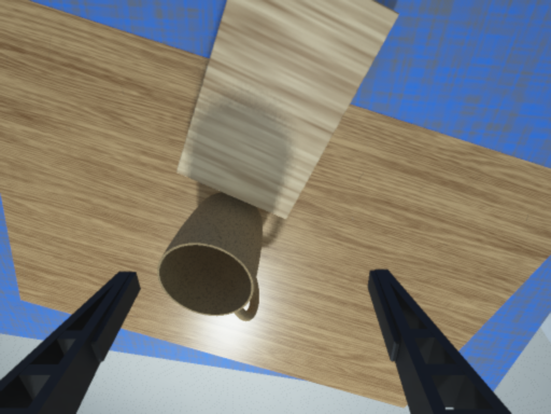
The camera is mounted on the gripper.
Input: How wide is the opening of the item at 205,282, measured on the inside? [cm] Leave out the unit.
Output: 7.7
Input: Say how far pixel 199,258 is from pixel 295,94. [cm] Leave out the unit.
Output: 18.7
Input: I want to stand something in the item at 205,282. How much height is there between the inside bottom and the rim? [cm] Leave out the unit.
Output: 8.7
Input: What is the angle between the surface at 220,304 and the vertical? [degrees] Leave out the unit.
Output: 1
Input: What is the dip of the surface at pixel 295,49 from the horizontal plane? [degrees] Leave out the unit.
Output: 0
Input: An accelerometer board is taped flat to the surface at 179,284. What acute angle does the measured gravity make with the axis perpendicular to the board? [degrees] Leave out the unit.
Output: 89
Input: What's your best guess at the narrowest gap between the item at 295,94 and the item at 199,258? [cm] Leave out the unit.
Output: 0.8
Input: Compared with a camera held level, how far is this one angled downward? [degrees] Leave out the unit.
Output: 57
